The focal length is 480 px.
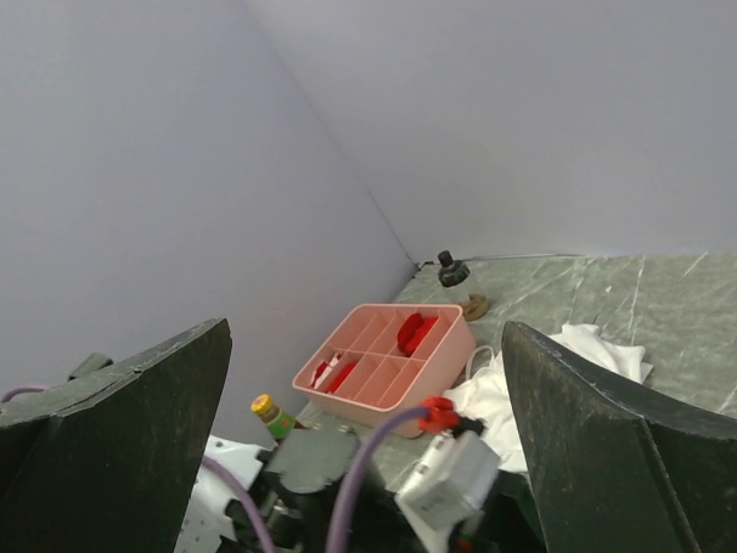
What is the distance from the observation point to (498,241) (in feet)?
3.368

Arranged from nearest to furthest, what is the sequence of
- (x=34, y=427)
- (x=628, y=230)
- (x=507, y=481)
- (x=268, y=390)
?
(x=34, y=427) < (x=507, y=481) < (x=628, y=230) < (x=268, y=390)

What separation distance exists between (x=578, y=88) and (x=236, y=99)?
0.645m

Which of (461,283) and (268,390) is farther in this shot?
(268,390)

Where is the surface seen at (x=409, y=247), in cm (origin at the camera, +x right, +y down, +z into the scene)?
(10.6, -7.6, 123.8)

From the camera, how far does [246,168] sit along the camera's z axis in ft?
3.216

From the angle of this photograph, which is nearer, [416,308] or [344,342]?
[416,308]

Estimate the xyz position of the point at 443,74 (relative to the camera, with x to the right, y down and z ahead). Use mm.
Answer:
(130, -351, 822)

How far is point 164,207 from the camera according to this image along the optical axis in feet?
2.885

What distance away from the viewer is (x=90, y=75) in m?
0.805

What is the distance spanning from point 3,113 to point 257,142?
42.0cm

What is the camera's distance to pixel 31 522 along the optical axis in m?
0.070

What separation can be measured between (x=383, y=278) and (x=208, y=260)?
1.462 ft

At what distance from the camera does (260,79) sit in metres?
1.000

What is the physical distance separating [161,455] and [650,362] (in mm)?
676

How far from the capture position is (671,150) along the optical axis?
66.7 centimetres

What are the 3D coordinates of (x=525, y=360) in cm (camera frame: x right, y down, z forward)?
(4.1, 2.2, 12.4)

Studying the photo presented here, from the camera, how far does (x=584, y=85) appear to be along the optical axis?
0.685m

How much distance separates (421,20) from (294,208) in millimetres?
459

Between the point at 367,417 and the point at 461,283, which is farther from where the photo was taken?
the point at 461,283

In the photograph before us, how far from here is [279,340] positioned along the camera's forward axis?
3.348 feet

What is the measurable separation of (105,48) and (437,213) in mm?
708

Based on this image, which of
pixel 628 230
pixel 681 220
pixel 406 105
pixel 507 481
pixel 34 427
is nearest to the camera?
pixel 34 427
